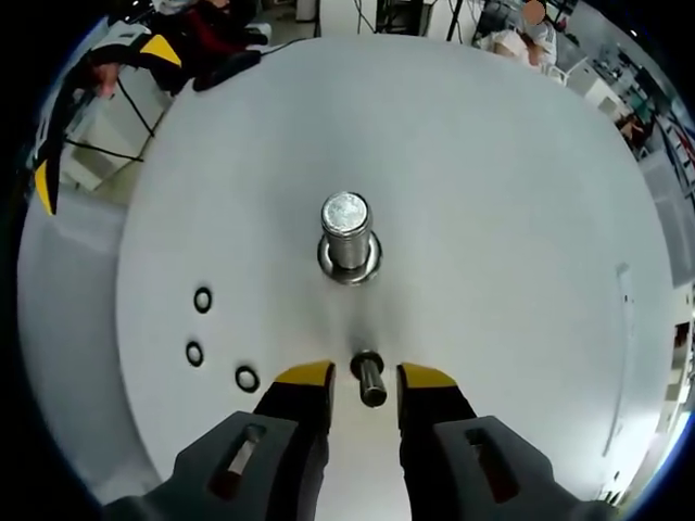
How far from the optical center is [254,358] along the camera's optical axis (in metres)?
0.132

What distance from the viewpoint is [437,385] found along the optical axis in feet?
0.264

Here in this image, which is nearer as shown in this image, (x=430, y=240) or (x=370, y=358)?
(x=370, y=358)

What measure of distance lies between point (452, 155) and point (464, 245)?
8.2 cm

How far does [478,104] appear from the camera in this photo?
0.189 meters

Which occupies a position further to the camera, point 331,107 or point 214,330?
point 331,107

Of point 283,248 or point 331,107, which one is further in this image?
point 331,107

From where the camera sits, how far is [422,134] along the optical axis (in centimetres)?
17.3

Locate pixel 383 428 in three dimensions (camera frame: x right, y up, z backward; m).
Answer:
(0.018, -0.104, -0.121)

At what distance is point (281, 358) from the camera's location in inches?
5.22

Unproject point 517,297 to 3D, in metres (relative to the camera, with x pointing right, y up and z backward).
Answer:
(0.119, -0.024, -0.139)

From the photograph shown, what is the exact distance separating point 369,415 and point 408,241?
0.116 meters

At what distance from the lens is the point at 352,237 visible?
8.2 cm

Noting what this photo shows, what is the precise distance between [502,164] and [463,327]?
0.501ft

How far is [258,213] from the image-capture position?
15.6cm

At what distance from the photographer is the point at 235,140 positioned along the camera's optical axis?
6.94 inches
